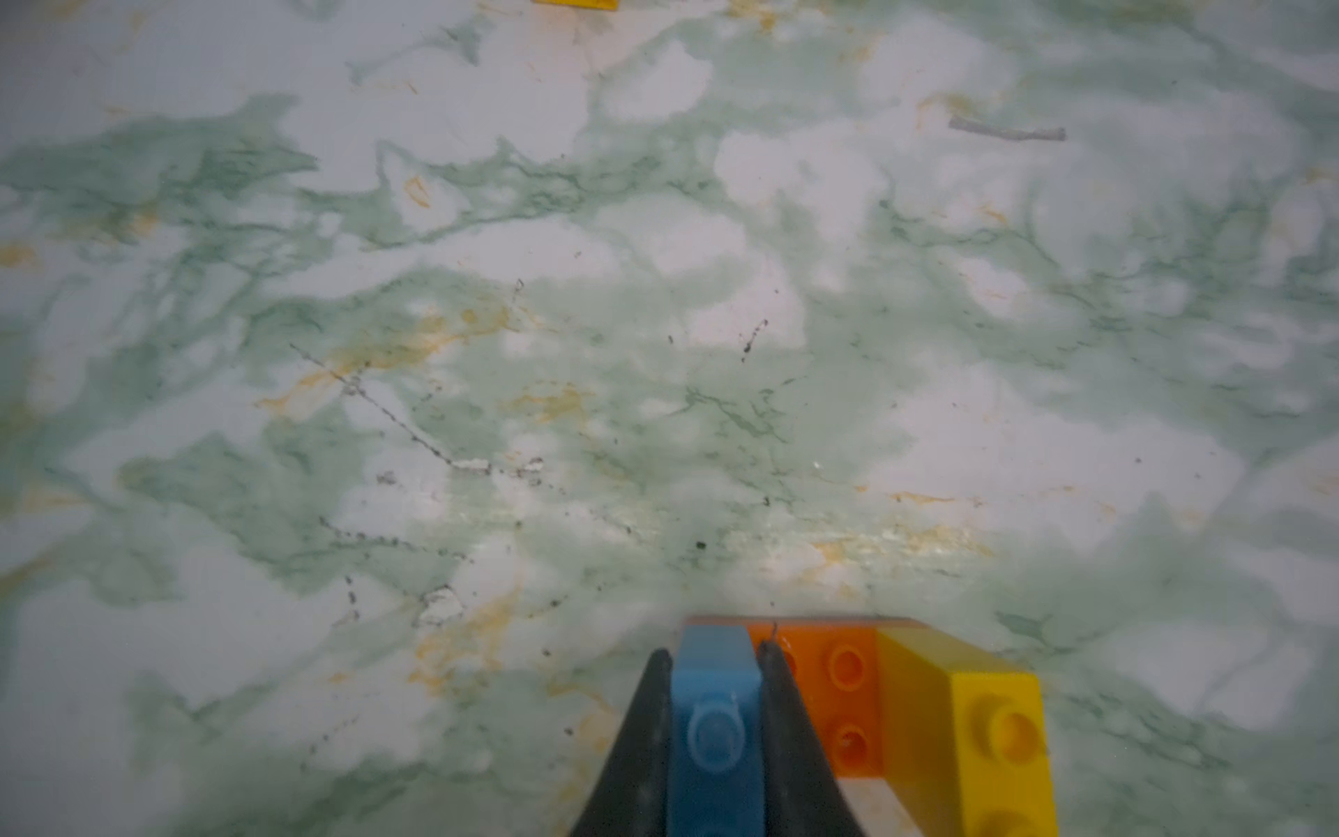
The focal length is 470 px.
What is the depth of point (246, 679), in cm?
12.0
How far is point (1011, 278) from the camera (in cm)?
15.3
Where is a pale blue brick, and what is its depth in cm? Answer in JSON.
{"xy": [715, 724], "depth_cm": 7.0}
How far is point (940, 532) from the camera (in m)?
0.134
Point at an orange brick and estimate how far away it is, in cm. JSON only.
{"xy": [834, 696], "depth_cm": 11.0}
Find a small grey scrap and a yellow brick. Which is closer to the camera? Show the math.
Small grey scrap: at (1006, 133), depth: about 16.6 cm
Yellow brick: at (999, 740), depth: about 7.8 cm
Depths: 7.8 < 16.6
Answer: yellow brick
